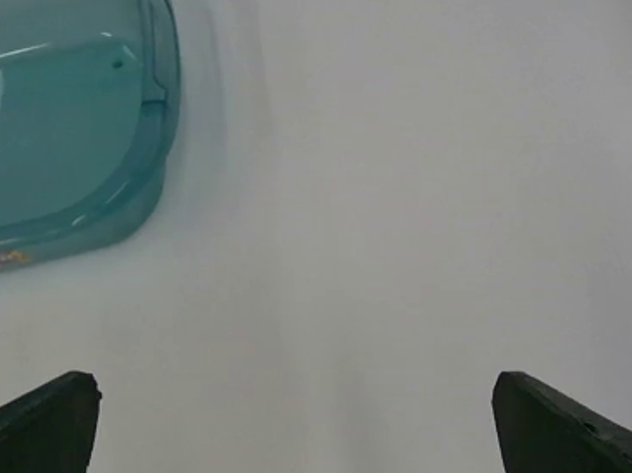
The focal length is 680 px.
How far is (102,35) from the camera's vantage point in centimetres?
54.9

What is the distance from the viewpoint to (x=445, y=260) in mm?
424

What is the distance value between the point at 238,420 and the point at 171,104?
19.7 cm

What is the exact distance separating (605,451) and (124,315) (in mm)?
388

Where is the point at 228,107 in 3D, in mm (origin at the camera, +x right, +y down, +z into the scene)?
(-64, -94, 504)

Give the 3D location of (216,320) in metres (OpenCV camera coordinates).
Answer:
(-0.064, 0.055, 0.432)

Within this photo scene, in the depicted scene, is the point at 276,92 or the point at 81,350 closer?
the point at 81,350

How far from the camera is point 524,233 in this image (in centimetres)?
42.3

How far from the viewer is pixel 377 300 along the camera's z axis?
42.0cm

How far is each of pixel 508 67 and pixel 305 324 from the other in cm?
22.8

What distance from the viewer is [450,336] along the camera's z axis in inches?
15.85

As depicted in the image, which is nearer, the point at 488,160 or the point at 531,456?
the point at 531,456

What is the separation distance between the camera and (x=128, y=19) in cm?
53.1

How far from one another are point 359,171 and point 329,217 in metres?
0.039

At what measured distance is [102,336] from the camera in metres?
0.441

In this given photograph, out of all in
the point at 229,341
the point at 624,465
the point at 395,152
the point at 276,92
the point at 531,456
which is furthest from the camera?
the point at 276,92

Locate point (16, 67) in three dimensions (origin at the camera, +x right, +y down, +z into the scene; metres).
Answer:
(-0.243, -0.136, 0.555)

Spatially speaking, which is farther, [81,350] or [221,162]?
[221,162]

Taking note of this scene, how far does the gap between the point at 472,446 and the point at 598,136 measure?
0.218 meters

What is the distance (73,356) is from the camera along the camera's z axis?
1.437 feet

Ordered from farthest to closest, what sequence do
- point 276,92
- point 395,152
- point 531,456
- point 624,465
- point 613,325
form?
point 276,92 > point 395,152 > point 613,325 > point 531,456 > point 624,465

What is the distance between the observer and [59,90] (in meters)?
0.538

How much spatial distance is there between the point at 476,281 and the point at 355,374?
0.094 metres
